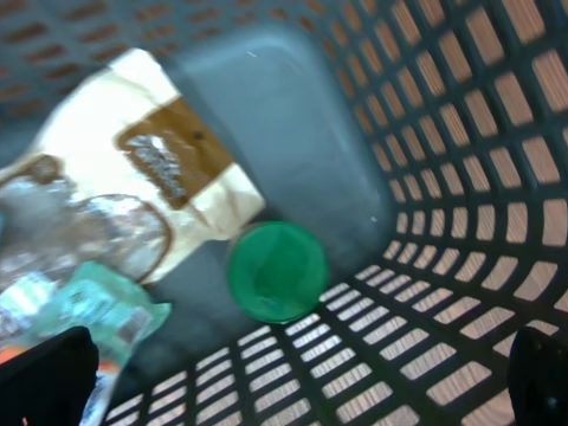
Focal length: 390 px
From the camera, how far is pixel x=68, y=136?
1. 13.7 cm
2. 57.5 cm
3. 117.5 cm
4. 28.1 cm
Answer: 4
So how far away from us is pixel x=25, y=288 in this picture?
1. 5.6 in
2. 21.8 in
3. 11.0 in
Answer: 3
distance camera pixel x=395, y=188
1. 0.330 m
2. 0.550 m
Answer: 1
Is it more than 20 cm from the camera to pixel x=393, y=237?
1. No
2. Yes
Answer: 2
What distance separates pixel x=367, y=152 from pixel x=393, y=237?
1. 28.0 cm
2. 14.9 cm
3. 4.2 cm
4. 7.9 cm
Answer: 4
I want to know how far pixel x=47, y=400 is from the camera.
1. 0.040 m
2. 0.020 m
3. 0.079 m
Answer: 3
